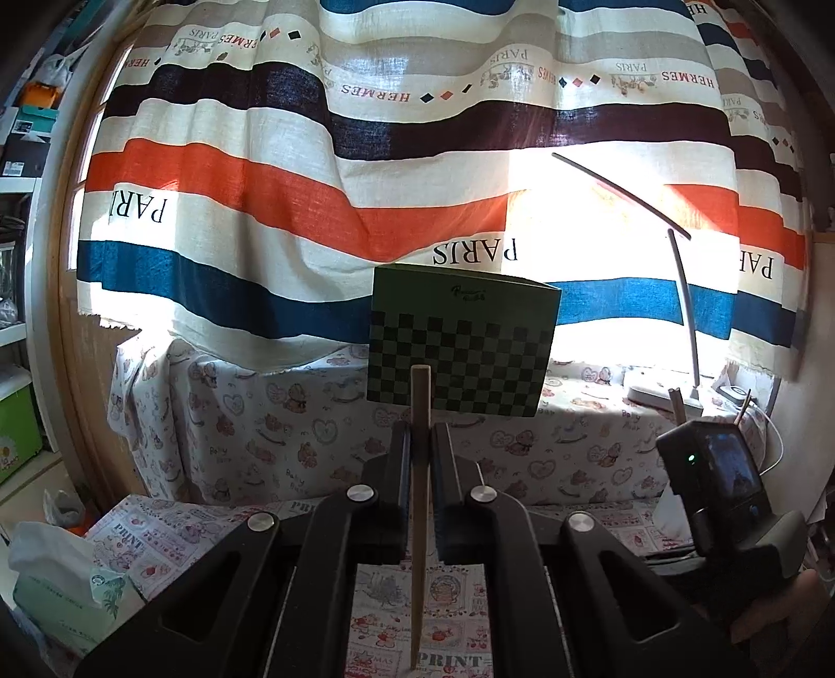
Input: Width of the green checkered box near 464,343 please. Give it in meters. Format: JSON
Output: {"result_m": 0.171}
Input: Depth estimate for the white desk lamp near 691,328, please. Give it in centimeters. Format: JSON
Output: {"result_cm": 31.1}
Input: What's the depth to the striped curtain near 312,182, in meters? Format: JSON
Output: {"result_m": 0.290}
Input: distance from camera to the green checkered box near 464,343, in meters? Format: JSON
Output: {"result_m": 0.290}
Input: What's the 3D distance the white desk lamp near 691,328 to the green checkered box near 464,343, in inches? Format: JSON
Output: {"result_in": 12.8}
